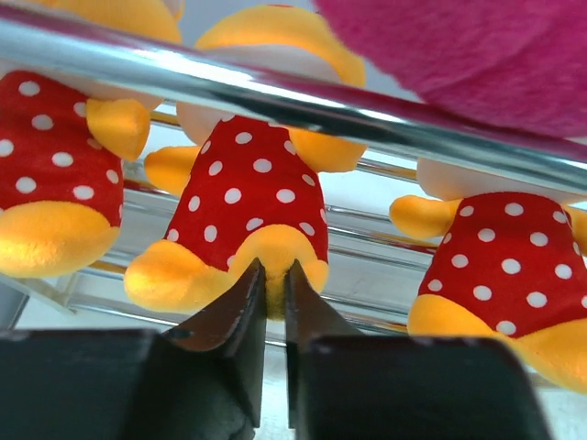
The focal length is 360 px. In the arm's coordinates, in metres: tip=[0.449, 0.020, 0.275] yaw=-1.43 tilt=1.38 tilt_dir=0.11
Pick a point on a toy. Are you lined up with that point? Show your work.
Toy: pixel (70, 127)
Where the gripper would land if it went straight down: (279, 265)
Gap right in the picture ≈ -0.104 m
Gap up in the picture ≈ 0.067 m
Picture right, in the arm's axes = (cos(yaw), sin(yaw)) = (cos(-1.43), sin(-1.43)) = (0.140, -0.990)
Picture up, in the arm's axes = (-sin(yaw), cos(yaw)) = (0.990, 0.140)
Move = gap right × picture right + gap up × picture up = -0.104 × (0.140, -0.990) + 0.067 × (0.990, 0.140) = (0.052, 0.112) m
Target = tip + move = (0.449, 0.020) + (0.052, 0.112) = (0.501, 0.132) m
Distance to move = √(0.052² + 0.112²) = 0.123 m
Lined up (within 0.02 m)? 0.123 ≥ 0.02, so no
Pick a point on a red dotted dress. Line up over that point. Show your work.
Red dotted dress: pixel (508, 261)
Where the gripper would land if it went straight down: (279, 265)
Gap right in the picture ≈ 0.119 m
Gap up in the picture ≈ 0.015 m
Picture right, in the arm's axes = (cos(yaw), sin(yaw)) = (cos(-1.43), sin(-1.43)) = (0.140, -0.990)
Picture up, in the arm's axes = (-sin(yaw), cos(yaw)) = (0.990, 0.140)
Move = gap right × picture right + gap up × picture up = 0.119 × (0.140, -0.990) + 0.015 × (0.990, 0.140) = (0.032, -0.116) m
Target = tip + move = (0.449, 0.020) + (0.032, -0.116) = (0.481, -0.096) m
Distance to move = √(0.032² + (-0.116)²) = 0.120 m
Lined up to begin with (within 0.02 m)? 0.120 ≥ 0.02, so no
